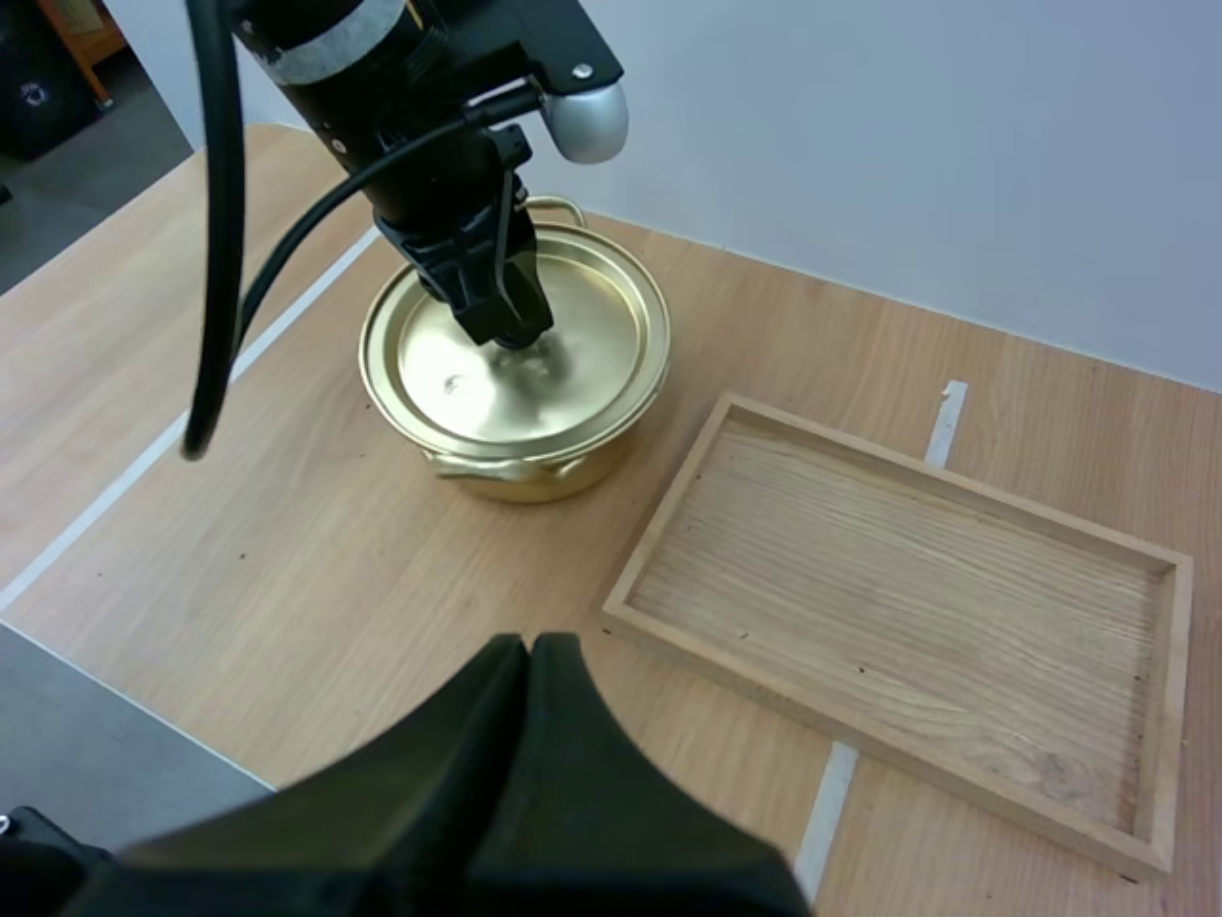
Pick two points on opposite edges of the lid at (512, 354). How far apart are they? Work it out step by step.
Real span ~ 17.0 cm
Edge pixels: (375, 399), (665, 304)
Span in pixels = sqrt((665 - 375)**2 + (399 - 304)**2) = 305 px
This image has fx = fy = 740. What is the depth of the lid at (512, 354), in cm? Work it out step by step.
Distance = focal length * real span / span in pixels = 740 * 17.0 / 305 = 41.2 cm
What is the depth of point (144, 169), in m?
1.833
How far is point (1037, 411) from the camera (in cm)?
46.3
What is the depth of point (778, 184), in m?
0.497
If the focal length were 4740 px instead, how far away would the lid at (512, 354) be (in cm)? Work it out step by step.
Distance = focal length * real span / span in pixels = 4740 * 17.0 / 305 = 264.2 cm
